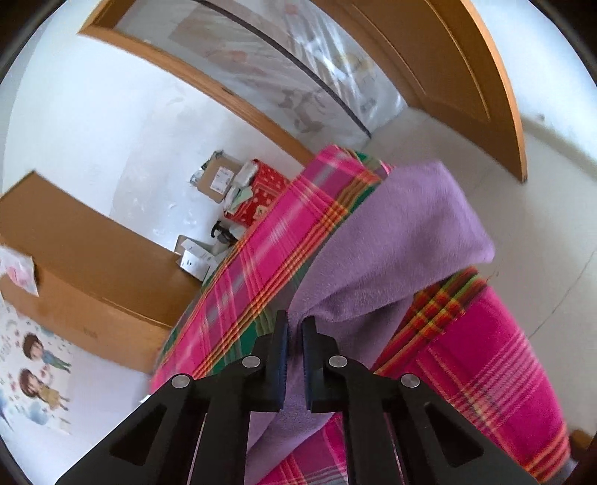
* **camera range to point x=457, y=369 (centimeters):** 9.5
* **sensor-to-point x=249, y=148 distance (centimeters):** 107.9
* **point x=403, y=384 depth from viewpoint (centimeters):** 6.6
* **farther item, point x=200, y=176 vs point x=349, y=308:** point x=200, y=176
